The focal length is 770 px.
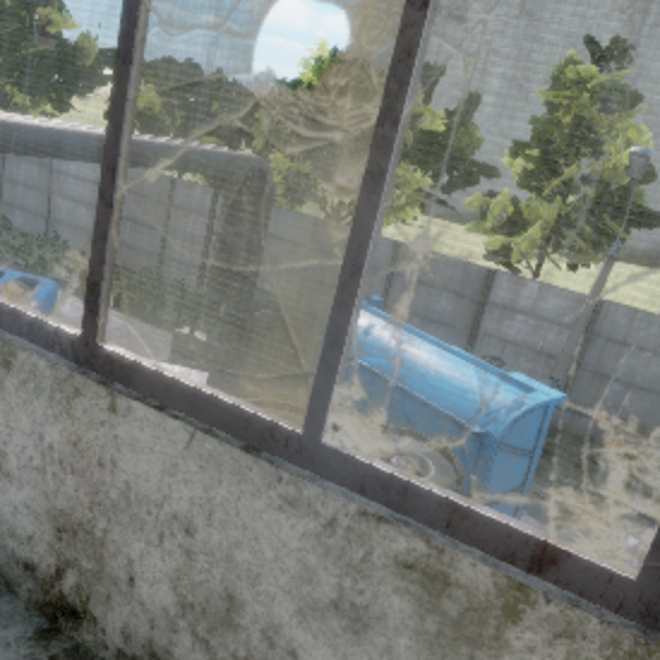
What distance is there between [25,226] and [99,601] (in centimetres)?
3113

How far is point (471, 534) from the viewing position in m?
1.57

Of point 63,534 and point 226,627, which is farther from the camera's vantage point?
point 63,534

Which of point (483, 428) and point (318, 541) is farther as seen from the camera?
point (483, 428)

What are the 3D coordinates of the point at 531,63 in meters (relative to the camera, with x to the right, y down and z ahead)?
(19.94, -26.25, 82.24)

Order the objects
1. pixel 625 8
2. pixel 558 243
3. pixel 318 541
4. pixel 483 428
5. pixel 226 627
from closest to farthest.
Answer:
pixel 318 541, pixel 226 627, pixel 483 428, pixel 558 243, pixel 625 8

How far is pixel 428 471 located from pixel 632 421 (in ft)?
42.7

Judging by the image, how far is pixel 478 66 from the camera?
277 ft

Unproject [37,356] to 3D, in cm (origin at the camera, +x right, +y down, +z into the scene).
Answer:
(-82, 8, 209)

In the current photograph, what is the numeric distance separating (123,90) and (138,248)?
26.9m

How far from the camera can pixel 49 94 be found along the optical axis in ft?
117

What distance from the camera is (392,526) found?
162cm

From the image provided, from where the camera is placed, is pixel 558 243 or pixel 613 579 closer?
pixel 613 579

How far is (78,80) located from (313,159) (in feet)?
47.1

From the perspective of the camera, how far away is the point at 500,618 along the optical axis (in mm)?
1530

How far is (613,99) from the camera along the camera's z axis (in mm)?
26046

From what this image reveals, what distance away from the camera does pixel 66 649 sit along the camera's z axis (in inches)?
82.6

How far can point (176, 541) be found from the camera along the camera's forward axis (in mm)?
1921

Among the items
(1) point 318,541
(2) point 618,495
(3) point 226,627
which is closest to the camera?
(1) point 318,541

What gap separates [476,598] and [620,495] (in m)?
17.7

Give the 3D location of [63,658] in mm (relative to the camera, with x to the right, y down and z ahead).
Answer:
(-764, 944, 2061)

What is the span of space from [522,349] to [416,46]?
20863 millimetres

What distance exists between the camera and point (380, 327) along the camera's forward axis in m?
16.7
